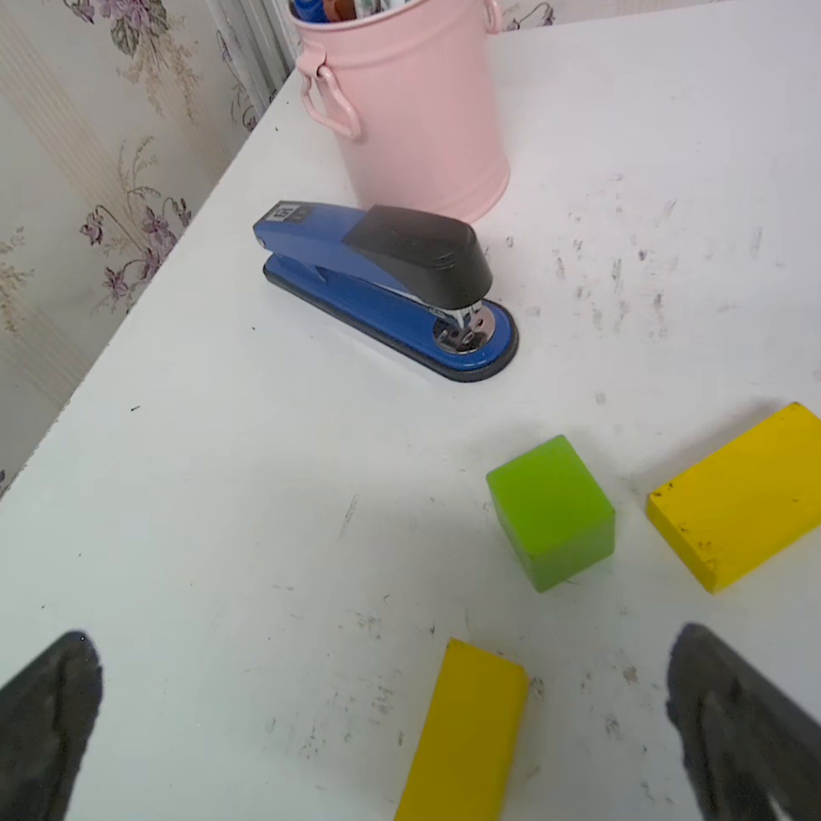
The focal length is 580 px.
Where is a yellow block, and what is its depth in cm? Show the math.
Position in the image: (463, 743)
Opposite edges: (419, 740), (510, 768)
Size in the image = sqrt((510 - 419)^2 + (768 - 740)^2) = 95 px
True size ≈ 2.6 cm
Distance = focal length * true size / size in the image = 580 * 2.6 / 95 = 15.9 cm
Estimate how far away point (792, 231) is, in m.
0.253
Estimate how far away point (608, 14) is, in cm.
43.5
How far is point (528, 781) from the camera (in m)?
0.163
